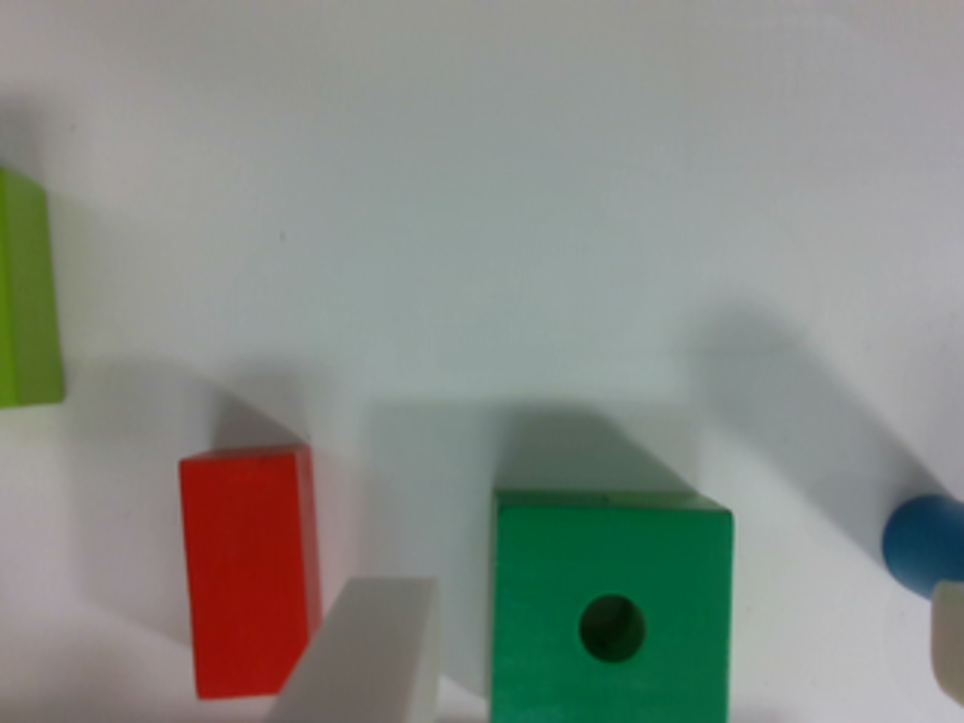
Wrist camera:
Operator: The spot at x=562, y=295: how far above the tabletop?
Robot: Approximately 0.000 m
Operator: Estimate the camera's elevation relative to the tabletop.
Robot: Approximately 0.262 m
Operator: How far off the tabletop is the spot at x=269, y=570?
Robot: Approximately 0.028 m
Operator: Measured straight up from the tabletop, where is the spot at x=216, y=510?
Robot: Approximately 0.029 m
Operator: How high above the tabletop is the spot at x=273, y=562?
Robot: Approximately 0.028 m
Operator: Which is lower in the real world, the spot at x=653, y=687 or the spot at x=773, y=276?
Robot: The spot at x=773, y=276
